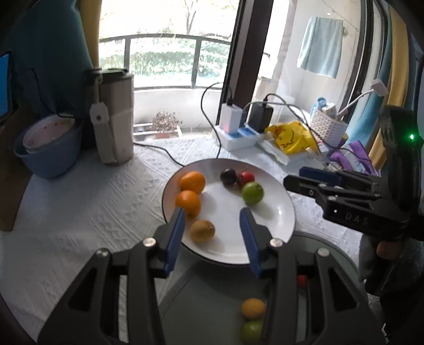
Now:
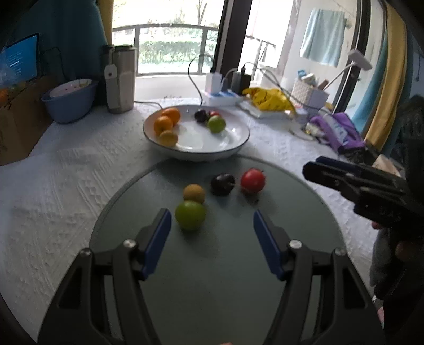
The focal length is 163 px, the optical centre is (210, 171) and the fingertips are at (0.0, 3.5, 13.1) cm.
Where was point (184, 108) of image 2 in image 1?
[205, 165]
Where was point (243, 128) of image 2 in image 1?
[286, 201]
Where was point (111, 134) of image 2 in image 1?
[114, 209]
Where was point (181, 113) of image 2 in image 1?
[205, 176]
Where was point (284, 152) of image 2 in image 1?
[318, 212]
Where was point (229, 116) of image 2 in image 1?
[262, 176]
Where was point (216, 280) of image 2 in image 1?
out of view
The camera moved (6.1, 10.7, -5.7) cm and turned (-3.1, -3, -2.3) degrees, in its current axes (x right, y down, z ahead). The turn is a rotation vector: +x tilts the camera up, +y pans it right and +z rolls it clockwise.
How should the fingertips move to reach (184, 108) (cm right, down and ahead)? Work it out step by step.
Same point in image 1: (205, 165)
Lens distortion: too large to triangulate
Depth: about 31.8 cm
Right of the camera: about -5.4 cm
Down from the camera: about -13.1 cm
Offset = (right, down, depth) - fingertips = (-5.4, -13.1, 31.8) - (0.0, 3.5, 13.1) = (-5.4, -16.6, 18.7) cm
Would closing now pinch that exact spot? no
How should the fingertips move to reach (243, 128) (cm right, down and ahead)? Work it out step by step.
Same point in image 1: (286, 201)
Lens distortion: small
With the camera's turn undone = (286, 201) rotated by (3.1, 3, 2.3) degrees = (295, 196)
Shift in y = 196 - 128 = 68 px
Pixels from centre = 196 - 171 = 25 px
Depth = (focal length * move down - pixels from centre * move ahead) / shift = (163 * 10.7 - 25 * (-5.7)) / 68 = (1744.1 - (-142.5)) / 68 = 1886.6 / 68 = 27.7 cm
Right of the camera: about 5.9 cm
Down from the camera: about -7.6 cm
Offset = (right, down, depth) - fingertips = (5.9, -7.6, 27.7) - (0.0, 3.5, 13.1) = (5.9, -11.1, 14.6) cm
Would closing now pinch that exact spot? no
